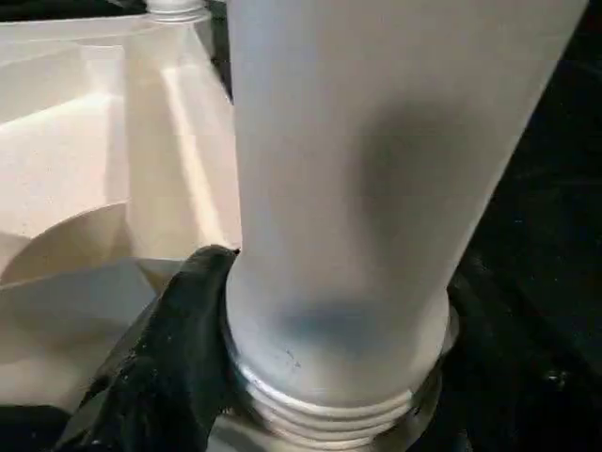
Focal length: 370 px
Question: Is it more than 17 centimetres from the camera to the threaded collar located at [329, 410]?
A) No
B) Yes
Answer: A

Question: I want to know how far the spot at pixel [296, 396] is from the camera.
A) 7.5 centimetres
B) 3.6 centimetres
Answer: A

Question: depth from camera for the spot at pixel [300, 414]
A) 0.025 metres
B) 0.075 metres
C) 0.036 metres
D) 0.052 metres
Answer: B

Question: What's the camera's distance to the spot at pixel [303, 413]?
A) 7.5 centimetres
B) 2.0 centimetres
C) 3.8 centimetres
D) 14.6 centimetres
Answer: A

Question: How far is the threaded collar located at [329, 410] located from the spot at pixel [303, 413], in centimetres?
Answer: 0.5 centimetres

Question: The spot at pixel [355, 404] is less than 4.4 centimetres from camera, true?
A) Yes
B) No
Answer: B

